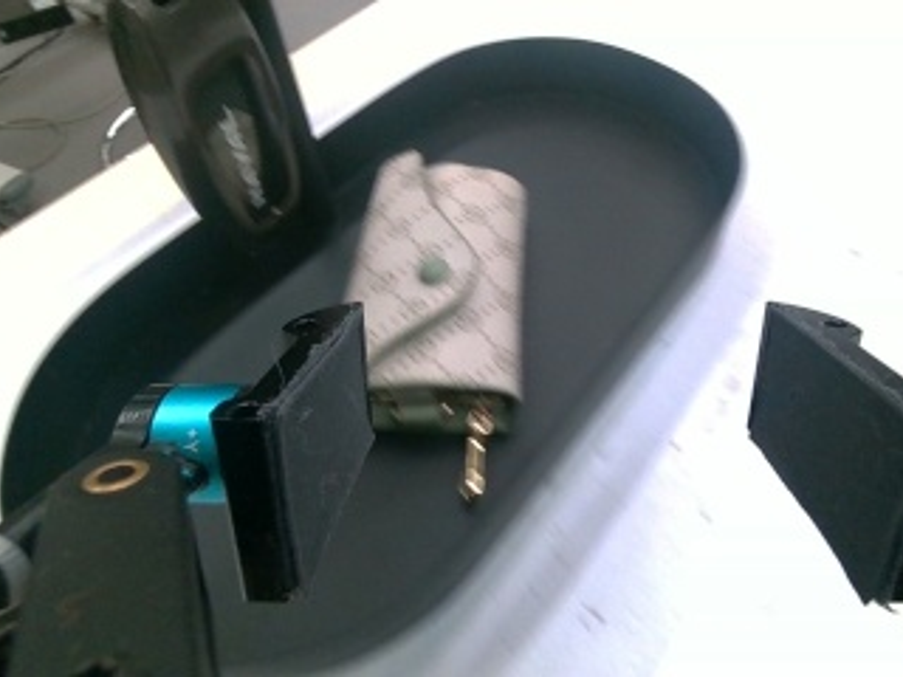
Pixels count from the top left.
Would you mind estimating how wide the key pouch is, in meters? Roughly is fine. 0.06
